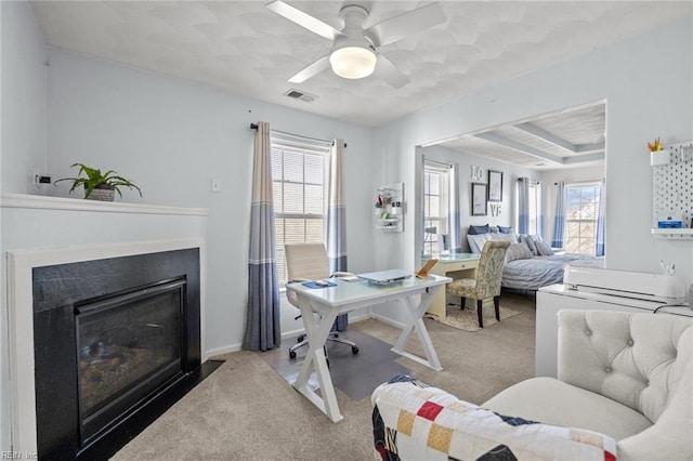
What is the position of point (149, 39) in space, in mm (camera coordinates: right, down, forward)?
(-1352, -1315, 2139)

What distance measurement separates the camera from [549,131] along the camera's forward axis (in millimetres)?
4527

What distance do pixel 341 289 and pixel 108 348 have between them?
4.95 ft

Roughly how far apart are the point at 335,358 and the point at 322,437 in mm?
1056

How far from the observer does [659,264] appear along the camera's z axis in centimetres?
194

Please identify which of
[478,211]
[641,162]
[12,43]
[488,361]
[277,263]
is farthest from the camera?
[478,211]

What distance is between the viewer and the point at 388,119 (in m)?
3.77

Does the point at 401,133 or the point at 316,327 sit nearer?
the point at 316,327

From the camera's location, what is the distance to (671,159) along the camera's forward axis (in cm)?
183

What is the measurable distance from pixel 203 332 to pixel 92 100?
2.01 m

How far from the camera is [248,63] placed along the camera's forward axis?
96.0 inches

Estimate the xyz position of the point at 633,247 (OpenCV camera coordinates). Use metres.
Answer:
(1.89, 0.11, 2.04)

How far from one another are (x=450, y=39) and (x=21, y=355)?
291cm

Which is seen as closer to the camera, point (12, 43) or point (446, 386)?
point (12, 43)

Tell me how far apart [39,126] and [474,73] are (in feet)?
10.5

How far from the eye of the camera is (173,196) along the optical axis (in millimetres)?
2727

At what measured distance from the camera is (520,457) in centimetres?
53

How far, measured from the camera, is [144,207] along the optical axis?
207 centimetres

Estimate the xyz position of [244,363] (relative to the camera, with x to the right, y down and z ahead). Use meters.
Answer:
(-0.91, 1.18, 2.76)

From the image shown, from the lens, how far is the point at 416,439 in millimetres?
636

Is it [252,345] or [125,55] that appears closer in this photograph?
[125,55]

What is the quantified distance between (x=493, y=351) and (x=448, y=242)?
7.46 ft

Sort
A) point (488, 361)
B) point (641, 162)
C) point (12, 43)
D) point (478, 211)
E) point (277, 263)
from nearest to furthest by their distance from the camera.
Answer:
point (12, 43) → point (641, 162) → point (488, 361) → point (277, 263) → point (478, 211)
